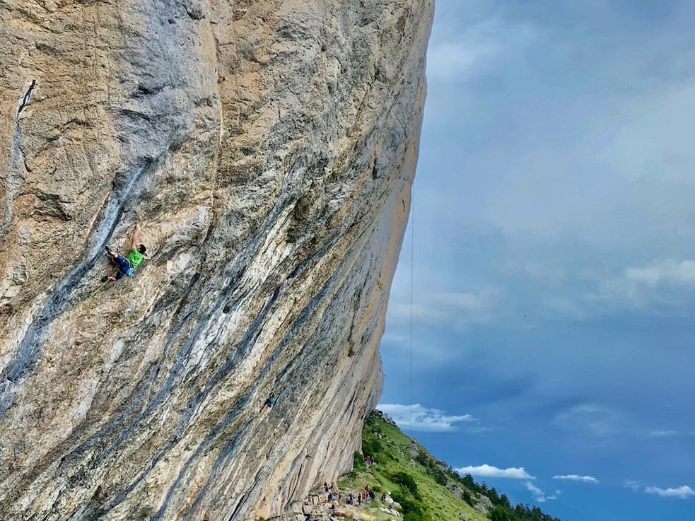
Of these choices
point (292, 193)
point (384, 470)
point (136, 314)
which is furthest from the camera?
point (384, 470)

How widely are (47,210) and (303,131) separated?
22.5 ft

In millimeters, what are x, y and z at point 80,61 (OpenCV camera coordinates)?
(-5551, -4125, 10879)

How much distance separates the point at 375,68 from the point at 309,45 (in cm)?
339

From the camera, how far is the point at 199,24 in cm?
1253

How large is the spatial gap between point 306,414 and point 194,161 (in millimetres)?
17135

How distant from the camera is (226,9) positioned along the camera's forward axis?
44.5 ft

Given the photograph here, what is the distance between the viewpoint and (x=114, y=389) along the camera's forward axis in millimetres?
13015

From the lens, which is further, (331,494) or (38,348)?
(331,494)

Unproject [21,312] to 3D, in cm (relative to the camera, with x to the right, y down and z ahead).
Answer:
(-655, 104, 1050)

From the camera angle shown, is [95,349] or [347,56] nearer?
[95,349]

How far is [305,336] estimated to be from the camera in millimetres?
21062

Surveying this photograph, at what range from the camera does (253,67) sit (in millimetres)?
13932

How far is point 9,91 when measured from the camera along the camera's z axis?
10.1m

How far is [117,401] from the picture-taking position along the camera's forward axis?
13226mm

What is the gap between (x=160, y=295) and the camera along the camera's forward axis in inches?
512

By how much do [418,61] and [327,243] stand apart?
29.6ft

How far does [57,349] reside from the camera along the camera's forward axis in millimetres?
11385

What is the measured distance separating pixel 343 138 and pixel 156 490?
12544 mm

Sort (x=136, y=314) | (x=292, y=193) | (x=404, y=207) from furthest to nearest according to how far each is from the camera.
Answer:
(x=404, y=207)
(x=292, y=193)
(x=136, y=314)

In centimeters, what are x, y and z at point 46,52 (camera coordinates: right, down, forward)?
(-607, -419, 1054)

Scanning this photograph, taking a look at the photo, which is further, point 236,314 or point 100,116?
point 236,314

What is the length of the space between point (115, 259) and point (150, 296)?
1.41m
